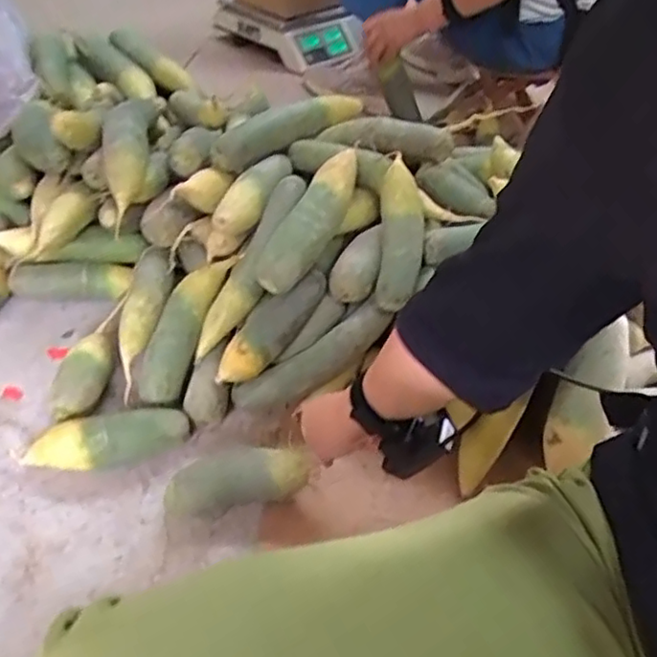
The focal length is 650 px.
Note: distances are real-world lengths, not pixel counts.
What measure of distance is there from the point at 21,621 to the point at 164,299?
0.399 metres

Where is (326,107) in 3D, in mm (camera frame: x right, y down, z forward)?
(-3, -321, 949)

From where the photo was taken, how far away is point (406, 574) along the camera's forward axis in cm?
27.7

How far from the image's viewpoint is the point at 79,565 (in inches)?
26.85

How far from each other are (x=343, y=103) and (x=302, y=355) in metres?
0.400

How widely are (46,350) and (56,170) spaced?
0.819 feet

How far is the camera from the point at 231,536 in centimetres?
73.1

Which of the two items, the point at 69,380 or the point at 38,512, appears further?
the point at 69,380

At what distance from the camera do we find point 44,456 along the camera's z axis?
74.1 cm

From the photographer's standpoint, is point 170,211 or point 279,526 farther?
point 170,211

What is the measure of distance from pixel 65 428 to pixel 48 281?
0.274 metres

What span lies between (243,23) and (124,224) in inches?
38.29

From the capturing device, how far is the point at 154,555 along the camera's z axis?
0.695 metres

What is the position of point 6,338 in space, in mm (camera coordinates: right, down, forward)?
(-443, 14, 897)

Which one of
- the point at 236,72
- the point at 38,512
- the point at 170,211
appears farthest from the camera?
the point at 236,72

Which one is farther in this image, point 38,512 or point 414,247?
point 414,247

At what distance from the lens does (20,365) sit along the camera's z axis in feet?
2.857

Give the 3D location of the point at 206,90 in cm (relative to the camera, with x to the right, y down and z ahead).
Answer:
(-25.0, -48.7, 133.6)

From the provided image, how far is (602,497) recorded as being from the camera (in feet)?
1.265

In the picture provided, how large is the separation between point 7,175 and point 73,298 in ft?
0.630

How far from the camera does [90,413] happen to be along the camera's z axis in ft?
2.603

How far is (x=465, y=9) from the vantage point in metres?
1.101

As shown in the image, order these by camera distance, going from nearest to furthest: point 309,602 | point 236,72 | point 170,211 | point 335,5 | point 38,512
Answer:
point 309,602
point 38,512
point 170,211
point 236,72
point 335,5
